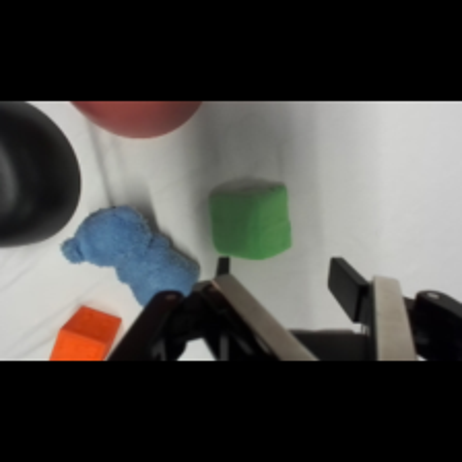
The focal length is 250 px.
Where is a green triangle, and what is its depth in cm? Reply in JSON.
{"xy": [250, 217], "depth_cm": 27.7}
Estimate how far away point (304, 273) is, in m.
0.348
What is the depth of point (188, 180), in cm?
30.4
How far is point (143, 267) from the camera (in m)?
0.277
